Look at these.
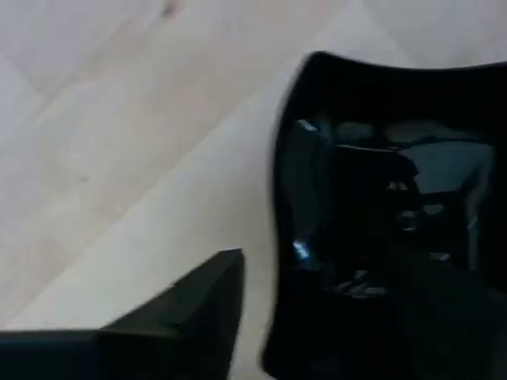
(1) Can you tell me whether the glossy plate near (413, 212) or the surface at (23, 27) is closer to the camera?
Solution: the glossy plate near (413, 212)
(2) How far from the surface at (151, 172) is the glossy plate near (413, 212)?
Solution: roughly 8.7 cm
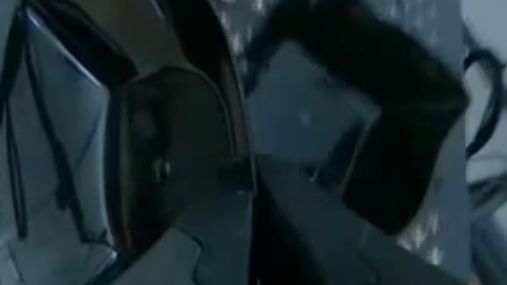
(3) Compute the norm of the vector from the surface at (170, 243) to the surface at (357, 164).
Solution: roughly 18.5 cm
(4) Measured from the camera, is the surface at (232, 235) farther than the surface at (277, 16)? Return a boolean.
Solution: false
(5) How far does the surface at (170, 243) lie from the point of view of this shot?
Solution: roughly 7.0 cm
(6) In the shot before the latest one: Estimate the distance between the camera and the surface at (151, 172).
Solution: roughly 12.2 cm
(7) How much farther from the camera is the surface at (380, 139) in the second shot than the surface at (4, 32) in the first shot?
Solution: 12.9 cm
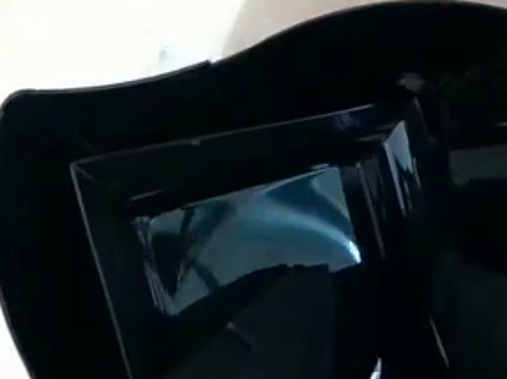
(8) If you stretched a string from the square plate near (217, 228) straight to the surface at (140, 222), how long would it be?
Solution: roughly 1.6 cm
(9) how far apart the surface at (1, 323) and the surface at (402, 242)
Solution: roughly 7.8 cm
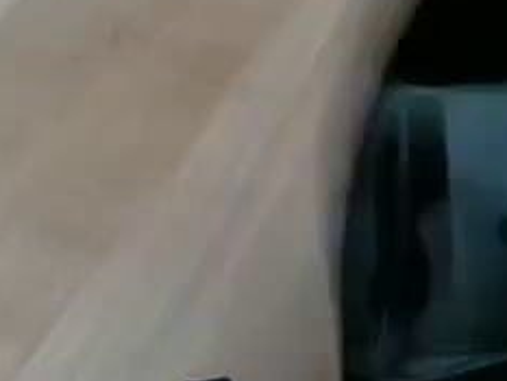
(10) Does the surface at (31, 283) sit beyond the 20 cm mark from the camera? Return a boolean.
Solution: false
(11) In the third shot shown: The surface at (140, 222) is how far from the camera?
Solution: roughly 12.3 cm
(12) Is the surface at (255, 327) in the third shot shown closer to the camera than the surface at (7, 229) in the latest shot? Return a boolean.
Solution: true
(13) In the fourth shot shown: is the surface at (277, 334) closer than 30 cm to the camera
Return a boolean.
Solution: true
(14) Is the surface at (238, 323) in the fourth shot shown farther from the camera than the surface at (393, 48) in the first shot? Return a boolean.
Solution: true
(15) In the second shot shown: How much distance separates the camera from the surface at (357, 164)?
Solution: roughly 24.7 cm
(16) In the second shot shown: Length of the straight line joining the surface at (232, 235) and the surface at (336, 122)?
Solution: roughly 18.3 cm
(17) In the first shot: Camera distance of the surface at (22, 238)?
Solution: roughly 13.2 cm
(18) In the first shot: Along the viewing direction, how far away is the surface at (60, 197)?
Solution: roughly 12.8 cm
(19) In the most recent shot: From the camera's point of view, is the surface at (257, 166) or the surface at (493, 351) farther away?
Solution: the surface at (257, 166)
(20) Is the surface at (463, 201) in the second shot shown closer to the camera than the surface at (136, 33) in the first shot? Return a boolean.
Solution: false
